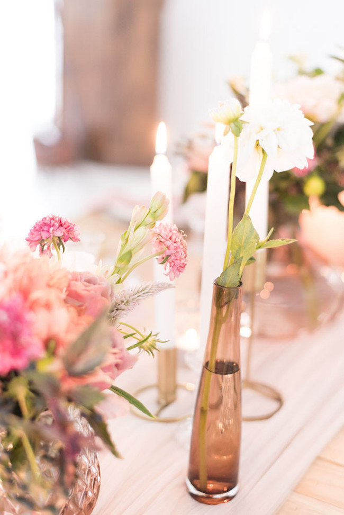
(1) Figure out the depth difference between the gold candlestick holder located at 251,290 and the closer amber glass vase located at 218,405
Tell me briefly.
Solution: Estimated 0.216 m.
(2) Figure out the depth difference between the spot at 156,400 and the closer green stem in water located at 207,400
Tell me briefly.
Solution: Estimated 0.191 m.
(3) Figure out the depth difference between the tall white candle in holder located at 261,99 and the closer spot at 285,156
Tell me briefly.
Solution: Estimated 0.162 m.
